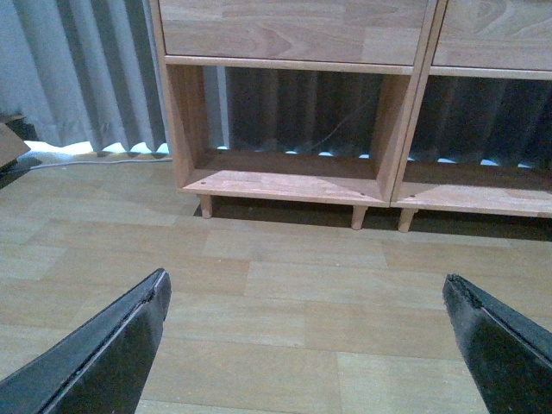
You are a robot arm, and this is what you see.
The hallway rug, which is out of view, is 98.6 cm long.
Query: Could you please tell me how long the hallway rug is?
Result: It is 98.6 cm long.
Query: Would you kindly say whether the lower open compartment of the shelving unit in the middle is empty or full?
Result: The lower open compartment appears to be empty.
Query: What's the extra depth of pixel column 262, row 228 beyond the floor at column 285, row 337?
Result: 315 millimeters
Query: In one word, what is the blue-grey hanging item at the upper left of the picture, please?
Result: Curtain
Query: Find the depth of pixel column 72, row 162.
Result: 1388 millimeters
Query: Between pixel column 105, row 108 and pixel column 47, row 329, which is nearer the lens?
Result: pixel column 47, row 329
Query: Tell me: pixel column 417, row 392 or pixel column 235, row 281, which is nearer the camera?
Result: pixel column 417, row 392
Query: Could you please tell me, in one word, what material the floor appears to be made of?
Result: Wood
